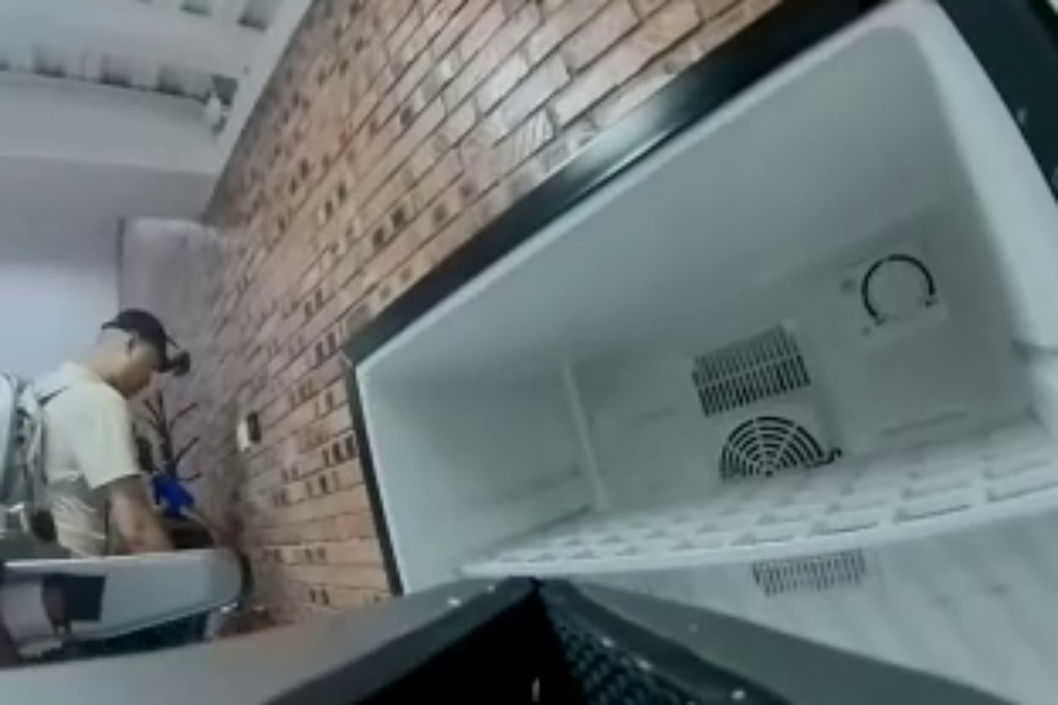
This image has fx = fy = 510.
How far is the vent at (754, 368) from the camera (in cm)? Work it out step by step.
Actual size: about 8.0 cm
Edge pixels: (698, 388), (797, 354)
Size in the image = sqrt((797 - 698)^2 + (388 - 354)^2) = 105 px
Distance = focal length * actual size / size in the image = 510 * 8.0 / 105 = 38.9 cm
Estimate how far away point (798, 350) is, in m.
0.343
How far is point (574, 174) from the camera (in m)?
0.214
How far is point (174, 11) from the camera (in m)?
1.462
